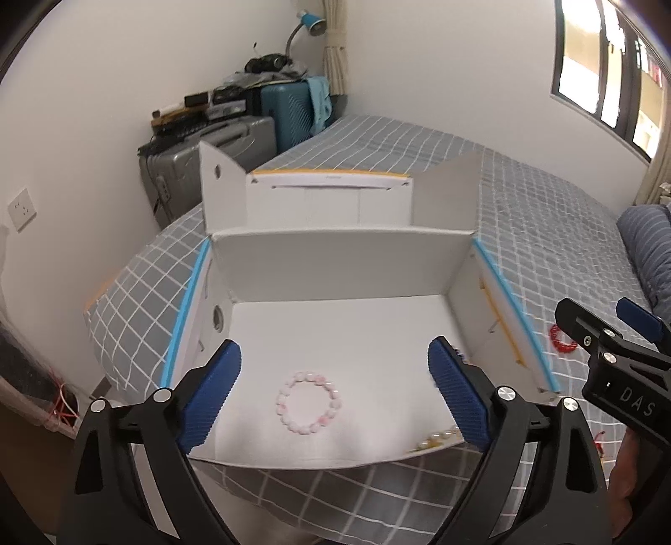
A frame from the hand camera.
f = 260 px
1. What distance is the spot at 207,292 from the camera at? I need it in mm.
253mm
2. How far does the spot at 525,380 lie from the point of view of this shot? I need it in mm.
192mm
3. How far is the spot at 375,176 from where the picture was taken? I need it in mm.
490mm
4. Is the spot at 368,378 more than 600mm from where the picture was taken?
no
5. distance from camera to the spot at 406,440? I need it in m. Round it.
0.23m
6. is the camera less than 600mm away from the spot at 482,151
no
